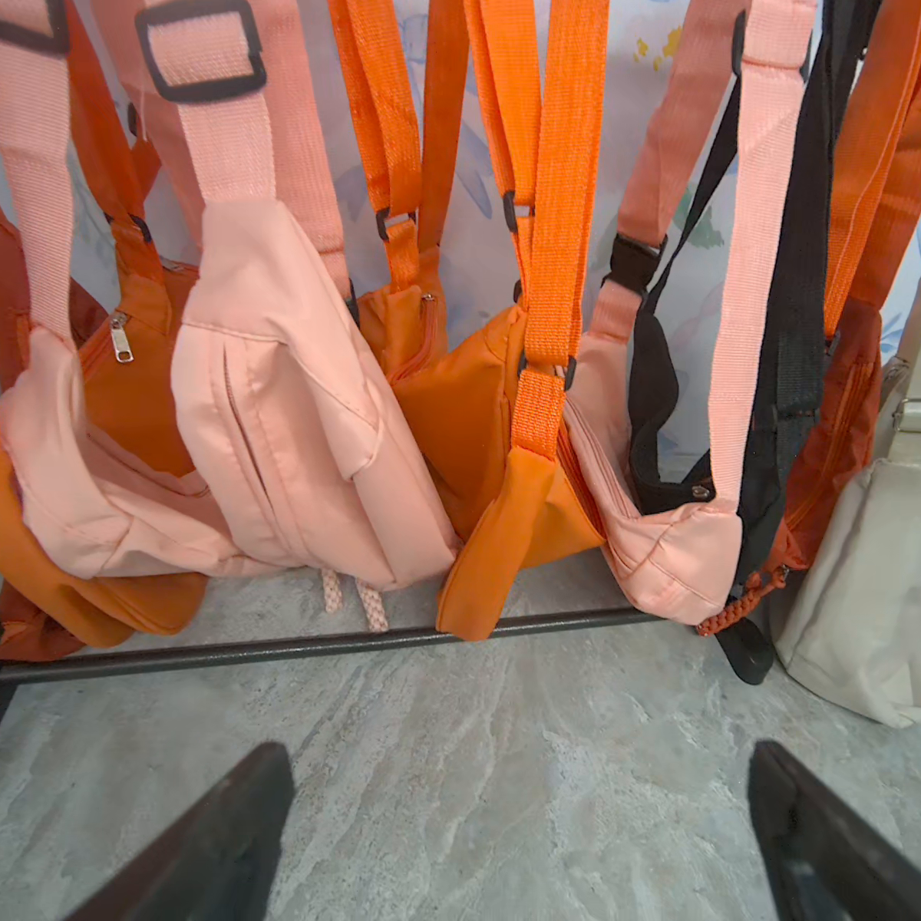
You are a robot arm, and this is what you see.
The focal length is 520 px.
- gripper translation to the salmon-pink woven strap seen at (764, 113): right by 10.2 centimeters, up by 11.5 centimeters, forward by 19.2 centimeters
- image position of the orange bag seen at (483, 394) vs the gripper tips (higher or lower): higher
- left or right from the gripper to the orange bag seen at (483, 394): left
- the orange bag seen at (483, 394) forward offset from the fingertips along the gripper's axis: 19.0 centimeters
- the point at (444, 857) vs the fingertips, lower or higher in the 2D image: lower
